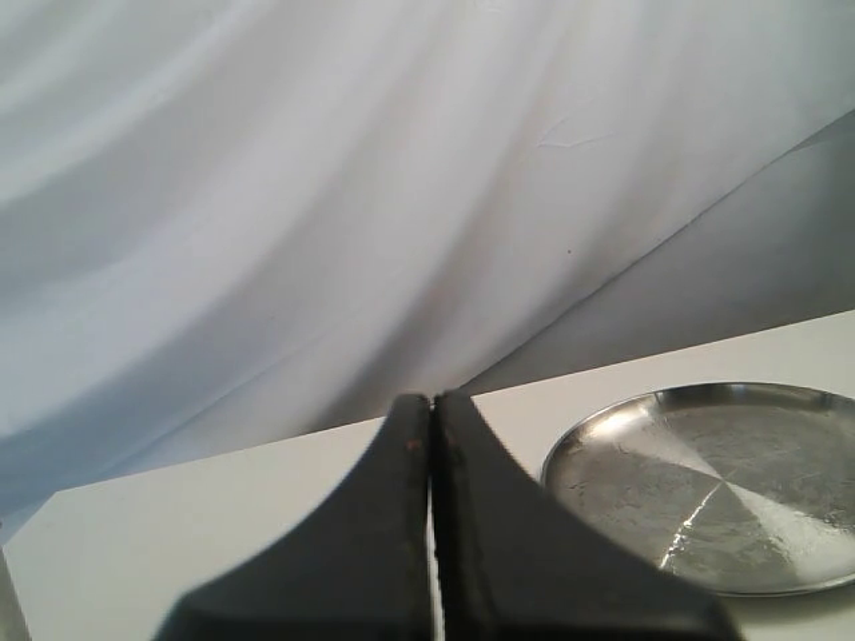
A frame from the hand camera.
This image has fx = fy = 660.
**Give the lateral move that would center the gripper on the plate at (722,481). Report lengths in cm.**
Right 15.6 centimeters

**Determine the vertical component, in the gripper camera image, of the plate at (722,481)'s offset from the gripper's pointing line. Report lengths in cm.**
Down 14.6 centimeters

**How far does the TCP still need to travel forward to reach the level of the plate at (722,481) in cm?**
19.3 centimeters

